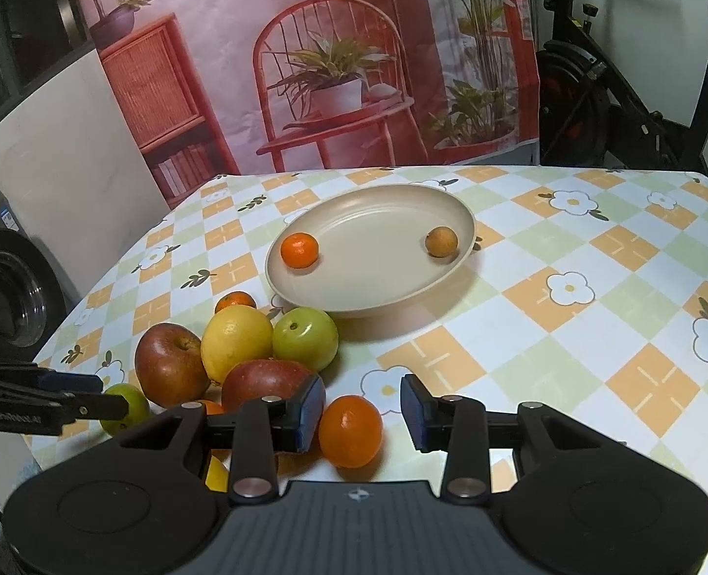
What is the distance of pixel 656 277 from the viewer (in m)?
0.232

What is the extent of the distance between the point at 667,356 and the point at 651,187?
271mm

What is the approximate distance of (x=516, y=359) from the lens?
224mm

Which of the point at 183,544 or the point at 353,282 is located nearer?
the point at 183,544

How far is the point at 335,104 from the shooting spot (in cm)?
88.6

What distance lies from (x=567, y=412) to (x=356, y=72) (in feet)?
3.077

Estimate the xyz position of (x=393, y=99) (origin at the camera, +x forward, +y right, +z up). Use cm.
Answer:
(92.7, 10.8, 53.0)

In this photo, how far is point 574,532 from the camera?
1.50 inches

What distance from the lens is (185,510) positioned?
0.150ft

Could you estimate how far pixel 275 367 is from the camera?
7.86 inches

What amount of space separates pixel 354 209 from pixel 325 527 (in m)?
0.377

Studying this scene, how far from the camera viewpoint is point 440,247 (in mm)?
306

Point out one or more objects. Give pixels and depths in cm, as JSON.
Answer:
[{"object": "small brown fruit", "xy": [441, 241], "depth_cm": 30.4}, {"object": "beige plate", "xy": [376, 283], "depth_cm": 31.4}, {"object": "small tangerine", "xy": [300, 250], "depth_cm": 34.4}, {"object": "orange", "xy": [352, 431], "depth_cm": 18.5}, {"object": "green fruit", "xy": [133, 401], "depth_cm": 23.6}]

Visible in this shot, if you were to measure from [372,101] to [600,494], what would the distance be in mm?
1025

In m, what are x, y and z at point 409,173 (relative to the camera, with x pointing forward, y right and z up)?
(0.482, 0.076, 0.157)

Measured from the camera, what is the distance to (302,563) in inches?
1.52

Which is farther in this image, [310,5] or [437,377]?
[310,5]
